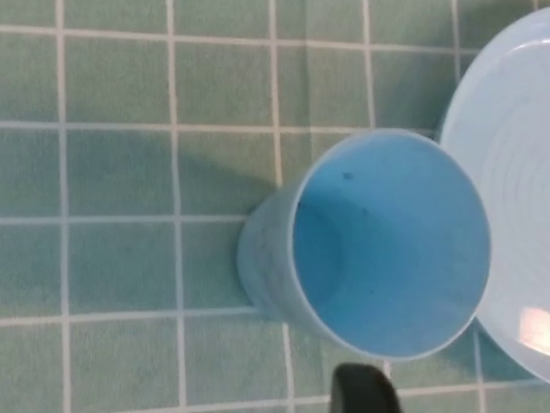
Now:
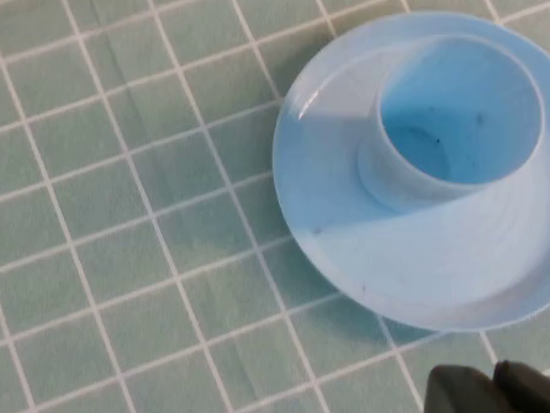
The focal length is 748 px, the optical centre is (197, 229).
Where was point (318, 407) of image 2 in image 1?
hidden
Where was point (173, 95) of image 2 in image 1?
out of view
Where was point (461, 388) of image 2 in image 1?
on the gripper
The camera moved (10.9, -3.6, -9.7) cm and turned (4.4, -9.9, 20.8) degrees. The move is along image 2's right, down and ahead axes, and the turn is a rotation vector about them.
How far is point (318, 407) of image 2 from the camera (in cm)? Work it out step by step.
Same point in image 1: hidden, so can't triangulate
Estimated depth ≈ 41.3 cm
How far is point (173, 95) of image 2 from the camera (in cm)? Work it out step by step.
Same point in image 1: out of view, so can't triangulate
Estimated depth ≈ 46.2 cm
